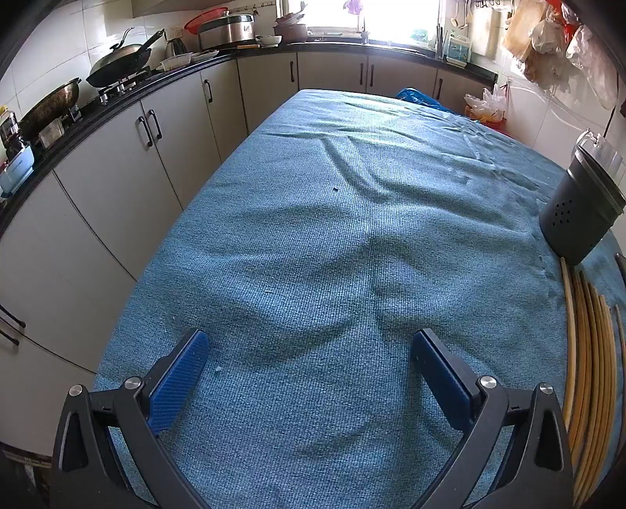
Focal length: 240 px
Query: More than 200 cm between the camera and pixel [168, 209]?
Result: no
Query: please estimate depth for pixel [206, 146]
I need it in centimetres.
Result: 100.6 cm or so.
Query: Checking: how far is pixel [427, 183] from my camera right now? I need it in centimetres.
Result: Depth: 19.0 cm.
Query: Checking: how far is pixel [431, 82] from pixel [114, 298]? I need it in centimetres.
Result: About 169.8 cm.
Query: Depth order question: does pixel [259, 244] come after pixel [431, 82] going away from the camera?
Result: no
